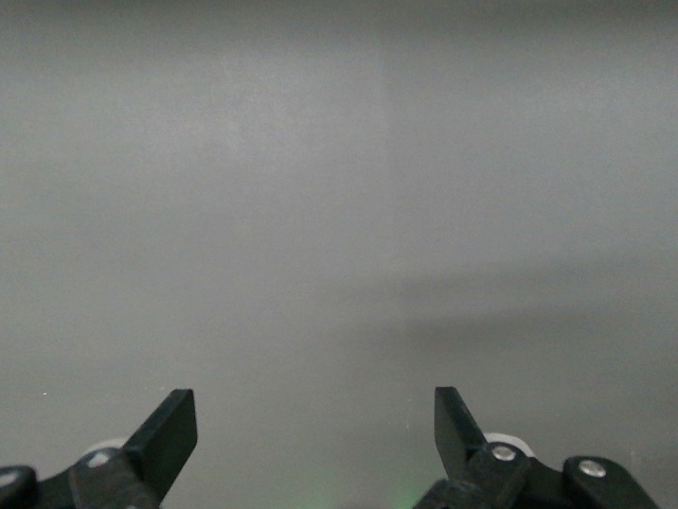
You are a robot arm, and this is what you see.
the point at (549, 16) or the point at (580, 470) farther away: The point at (549, 16)
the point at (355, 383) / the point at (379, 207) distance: 27.2 cm
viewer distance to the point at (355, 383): 63.5 cm
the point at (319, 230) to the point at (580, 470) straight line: 51.1 cm
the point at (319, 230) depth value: 59.1 cm
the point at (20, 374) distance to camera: 63.4 cm
